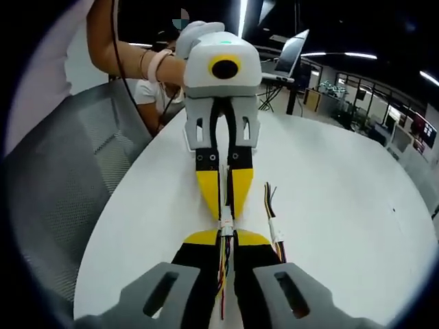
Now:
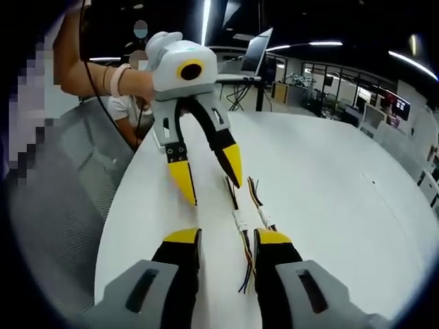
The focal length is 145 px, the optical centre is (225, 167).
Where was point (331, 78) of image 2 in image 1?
[364, 92]
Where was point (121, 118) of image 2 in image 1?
[147, 103]
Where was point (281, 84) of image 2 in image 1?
[314, 92]
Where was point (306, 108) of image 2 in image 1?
[336, 119]
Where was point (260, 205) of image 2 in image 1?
[273, 216]
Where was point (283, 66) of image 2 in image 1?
[318, 74]
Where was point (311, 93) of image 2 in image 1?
[342, 105]
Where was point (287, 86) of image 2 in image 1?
[320, 94]
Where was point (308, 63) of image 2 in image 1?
[342, 74]
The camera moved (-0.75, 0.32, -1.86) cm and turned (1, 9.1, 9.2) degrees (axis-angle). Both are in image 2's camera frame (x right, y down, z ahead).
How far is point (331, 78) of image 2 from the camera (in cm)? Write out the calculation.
Match in image 1: (364, 92)
Lens distortion: too large to triangulate
Depth ≈ 297.7 cm
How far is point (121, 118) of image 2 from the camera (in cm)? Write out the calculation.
Match in image 1: (147, 103)
Lens distortion: too large to triangulate
Depth ≈ 54.0 cm
